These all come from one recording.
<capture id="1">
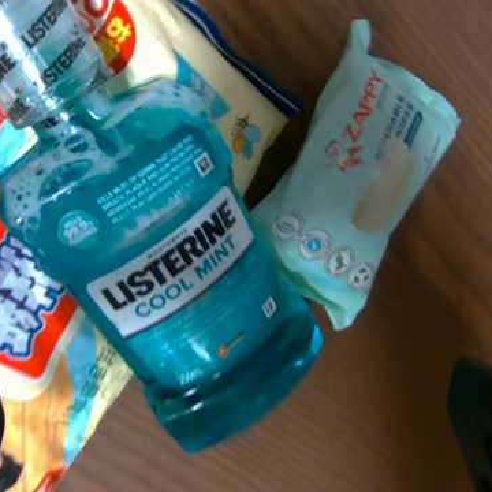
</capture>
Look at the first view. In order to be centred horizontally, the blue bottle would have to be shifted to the right.
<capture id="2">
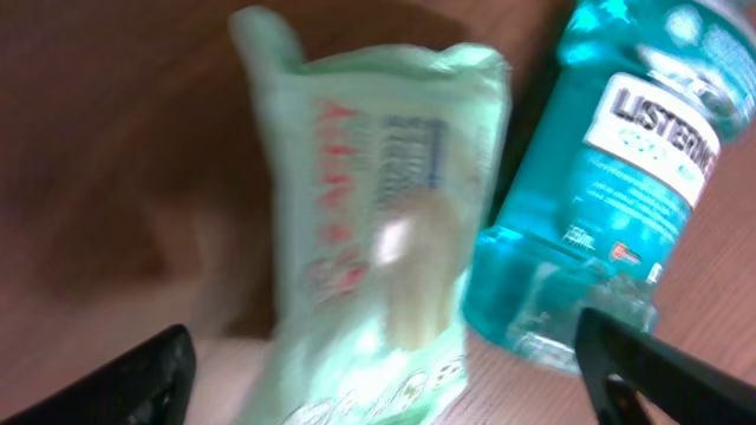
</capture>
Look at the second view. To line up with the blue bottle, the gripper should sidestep right.
